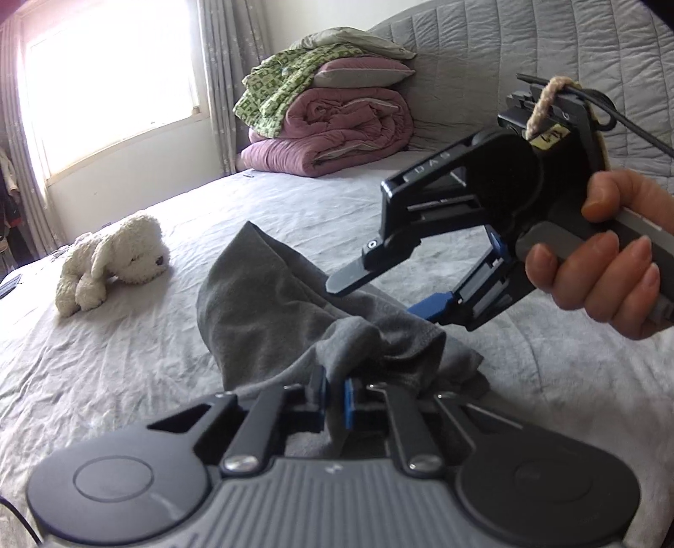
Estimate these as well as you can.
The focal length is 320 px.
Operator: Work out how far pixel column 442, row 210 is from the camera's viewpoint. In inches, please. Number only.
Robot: 5.9
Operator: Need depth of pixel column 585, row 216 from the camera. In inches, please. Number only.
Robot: 4.5
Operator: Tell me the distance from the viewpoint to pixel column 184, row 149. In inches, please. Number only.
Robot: 80.3
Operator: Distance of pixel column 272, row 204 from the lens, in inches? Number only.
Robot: 29.3
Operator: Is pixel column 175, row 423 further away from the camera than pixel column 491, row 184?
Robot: No.
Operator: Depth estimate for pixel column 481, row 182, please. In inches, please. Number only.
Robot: 5.4
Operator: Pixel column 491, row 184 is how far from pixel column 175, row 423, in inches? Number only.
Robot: 6.5
